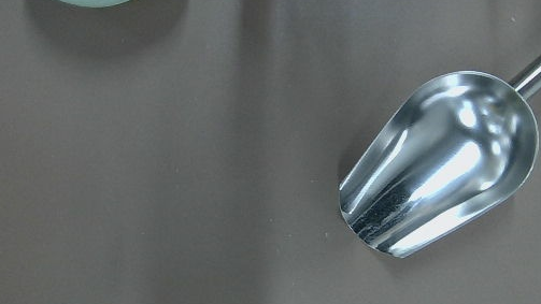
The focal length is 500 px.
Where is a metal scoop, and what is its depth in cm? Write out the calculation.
Position in the image: (456, 152)
Endpoints: (462, 72), (526, 178)
Size in the image = √((526 - 462)² + (178 - 72)²) = 124 px
Real size ≈ 8.5 cm
Depth = focal length × real size / size in the image = 500 × 8.5 / 124 = 34.3 cm
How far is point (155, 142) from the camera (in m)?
0.390
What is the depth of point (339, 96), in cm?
38.9
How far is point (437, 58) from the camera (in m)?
0.390
